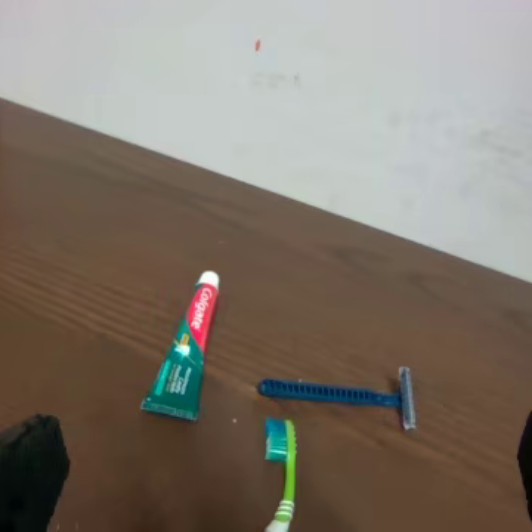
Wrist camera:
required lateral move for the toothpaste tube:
left
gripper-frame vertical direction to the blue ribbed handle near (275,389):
down
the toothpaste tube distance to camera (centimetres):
30
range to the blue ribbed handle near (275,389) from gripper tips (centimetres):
24
